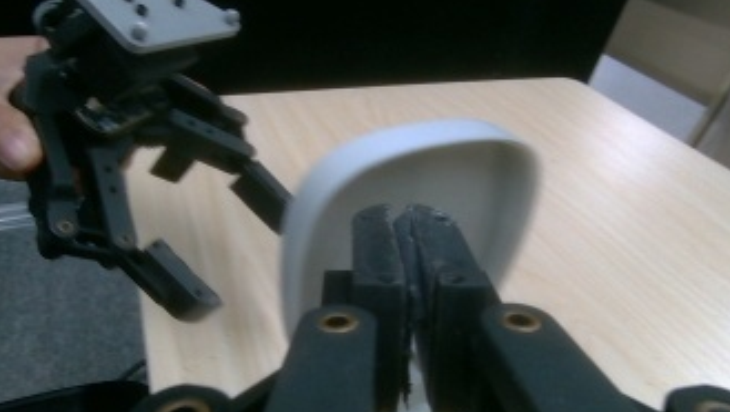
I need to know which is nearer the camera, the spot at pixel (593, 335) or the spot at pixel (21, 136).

the spot at pixel (21, 136)

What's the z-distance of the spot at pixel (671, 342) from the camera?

around 31.6 centimeters

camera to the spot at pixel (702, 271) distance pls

around 38.1 centimeters

